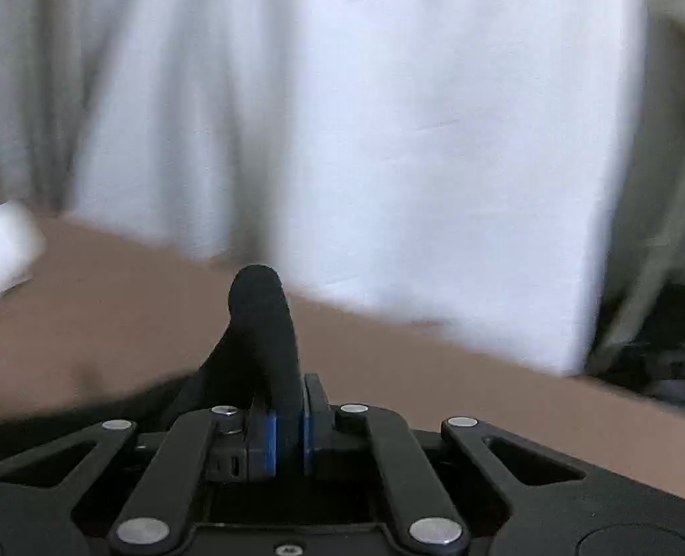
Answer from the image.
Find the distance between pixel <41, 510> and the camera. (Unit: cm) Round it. From the lens, pixel <41, 510> is about 5 cm away.
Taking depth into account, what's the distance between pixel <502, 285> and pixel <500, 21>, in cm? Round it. Straight-line distance, pixel <502, 285> to pixel <500, 21>: 35 cm.
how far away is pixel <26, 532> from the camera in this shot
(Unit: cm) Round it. The range from the camera to pixel <26, 532> is 5 cm.
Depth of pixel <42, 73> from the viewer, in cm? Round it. Measured from the camera, pixel <42, 73> is 84 cm away.
